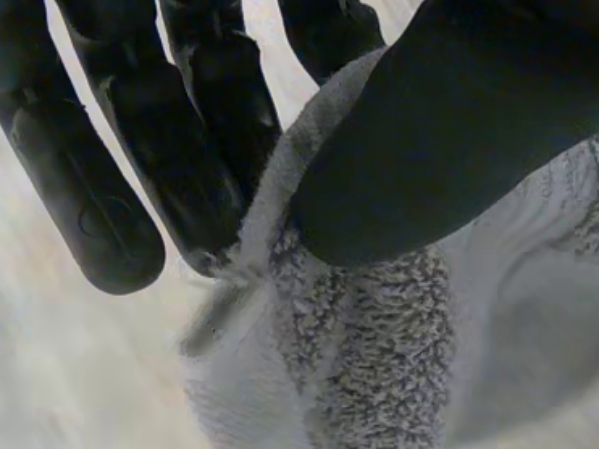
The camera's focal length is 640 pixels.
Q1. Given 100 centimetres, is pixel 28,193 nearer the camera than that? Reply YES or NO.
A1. YES

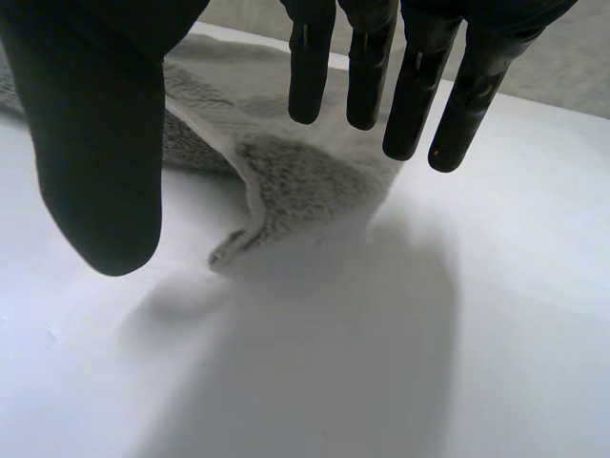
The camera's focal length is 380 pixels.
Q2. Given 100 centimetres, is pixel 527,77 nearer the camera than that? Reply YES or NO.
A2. YES

